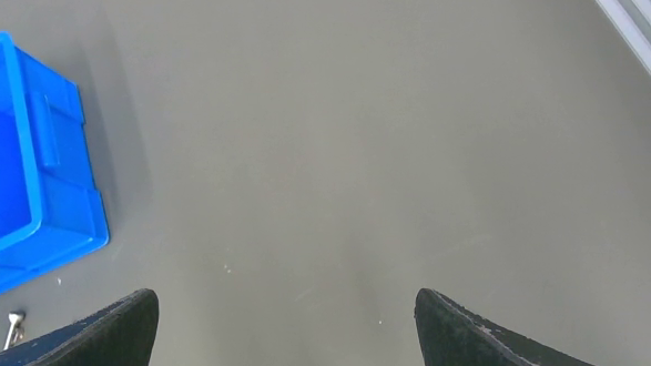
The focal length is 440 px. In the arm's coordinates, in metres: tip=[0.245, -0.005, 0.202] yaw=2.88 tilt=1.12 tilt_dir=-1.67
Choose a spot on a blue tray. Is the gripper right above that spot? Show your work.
Blue tray: pixel (26, 151)
Where the gripper would land: (368, 319)
Offset right in the picture ≈ -0.260 m
Offset up in the picture ≈ 0.133 m
Picture right, in the arm's axes = (cos(yaw), sin(yaw)) = (cos(2.88), sin(2.88)) = (-0.966, 0.259)
Picture up, in the arm's axes = (-sin(yaw), cos(yaw)) = (-0.259, -0.966)
Move = offset right * picture right + offset up * picture up = -0.260 * (-0.966, 0.259) + 0.133 * (-0.259, -0.966) = (0.217, -0.196) m
New position = tip + move = (0.245, -0.005) + (0.217, -0.196) = (0.462, -0.201) m
Distance to move = sqrt(0.217^2 + (-0.196)^2) = 0.292 m
Lined up (within 0.02 m)? 0.292 >= 0.02, so no
